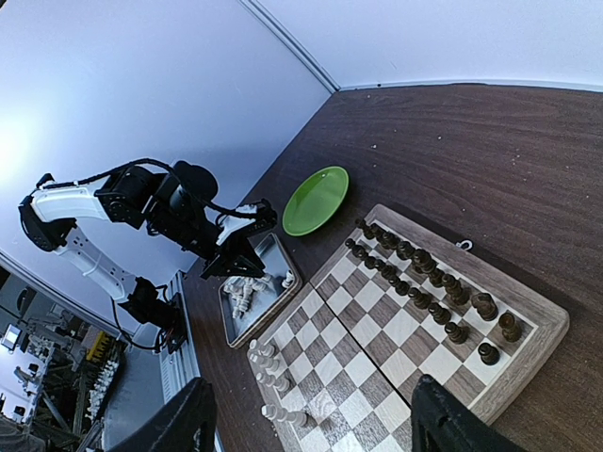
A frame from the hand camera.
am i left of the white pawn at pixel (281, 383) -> nope
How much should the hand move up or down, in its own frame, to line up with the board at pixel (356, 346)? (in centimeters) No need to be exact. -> down by 16
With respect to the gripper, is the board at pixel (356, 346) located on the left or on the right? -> right
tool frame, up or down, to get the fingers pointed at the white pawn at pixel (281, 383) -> down
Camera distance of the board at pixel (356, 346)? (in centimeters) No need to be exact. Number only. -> 32
